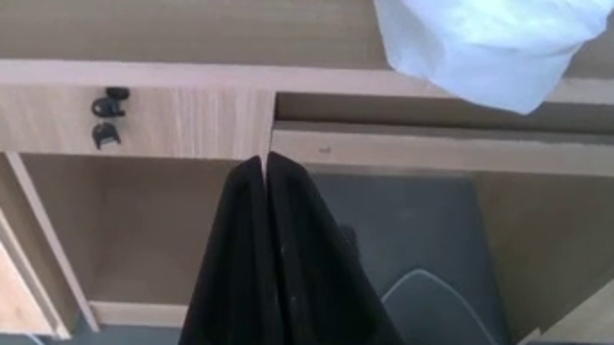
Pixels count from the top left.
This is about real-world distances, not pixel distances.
the spot at <177, 178> ↔ the spot at <29, 89> distance: 66 centimetres.
farther item, the spot at <392, 105> vs the spot at <177, 178>: The spot at <177, 178>.
direct distance the spot at <178, 178>–the spot at <150, 84>: 69 centimetres.
range to the spot at <178, 178>: 118 centimetres.
distance camera to the spot at <557, 169>: 68 centimetres.
the spot at <29, 89> camera range: 53 centimetres.
